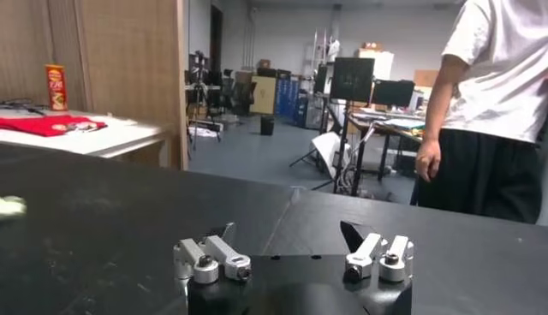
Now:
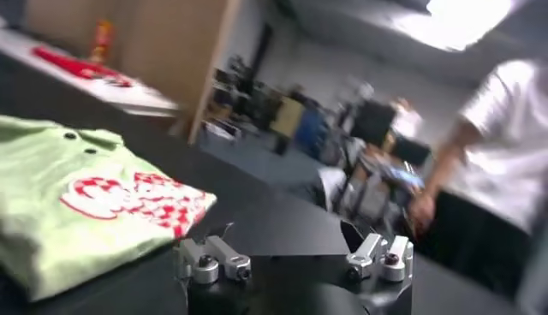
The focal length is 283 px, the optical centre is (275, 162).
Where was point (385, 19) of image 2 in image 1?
out of view
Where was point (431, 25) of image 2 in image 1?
out of view
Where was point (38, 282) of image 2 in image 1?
out of view
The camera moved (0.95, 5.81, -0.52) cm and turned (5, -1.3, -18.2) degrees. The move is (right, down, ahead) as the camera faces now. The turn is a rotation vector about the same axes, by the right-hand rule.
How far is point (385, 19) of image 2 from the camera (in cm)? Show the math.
Same point in image 1: out of view, so can't triangulate
Estimated depth ≈ 396.2 cm
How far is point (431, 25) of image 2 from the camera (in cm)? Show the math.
Same point in image 1: out of view, so can't triangulate
Estimated depth ≈ 367.6 cm
